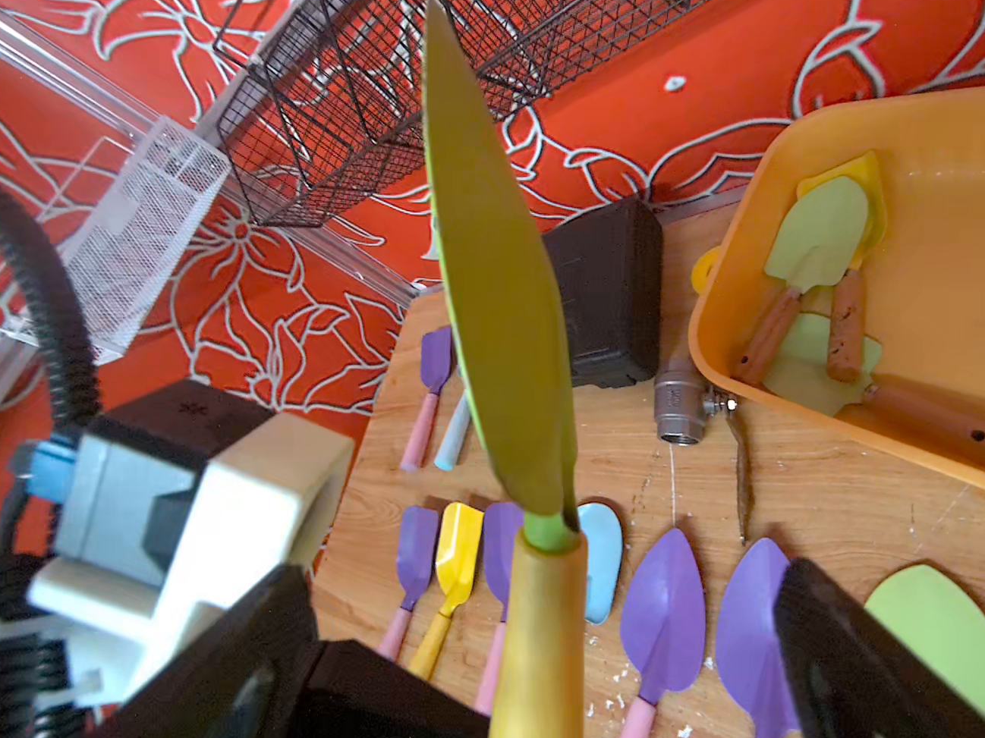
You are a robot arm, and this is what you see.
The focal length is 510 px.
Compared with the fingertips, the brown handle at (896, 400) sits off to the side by 9.3 in right.
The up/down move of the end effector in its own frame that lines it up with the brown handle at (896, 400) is 4.9 in down.
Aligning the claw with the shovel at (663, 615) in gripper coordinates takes 3.5 in right and 11.5 in down.
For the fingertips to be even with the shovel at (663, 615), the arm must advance 7.4 in.
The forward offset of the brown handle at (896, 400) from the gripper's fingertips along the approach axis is 8.7 in.
